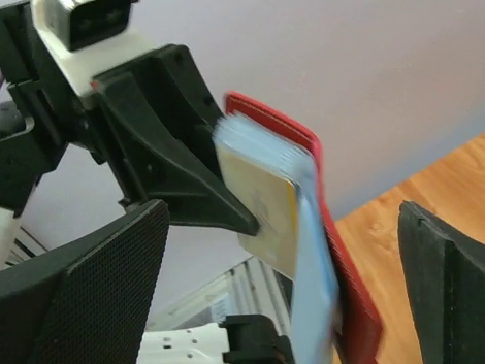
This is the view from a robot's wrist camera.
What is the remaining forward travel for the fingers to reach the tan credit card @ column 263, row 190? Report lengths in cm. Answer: 5.3 centimetres
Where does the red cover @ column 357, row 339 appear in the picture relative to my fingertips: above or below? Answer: Below
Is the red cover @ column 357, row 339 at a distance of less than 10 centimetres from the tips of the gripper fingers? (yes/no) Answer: Yes
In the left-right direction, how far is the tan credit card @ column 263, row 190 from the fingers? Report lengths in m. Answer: Left by 0.013 metres
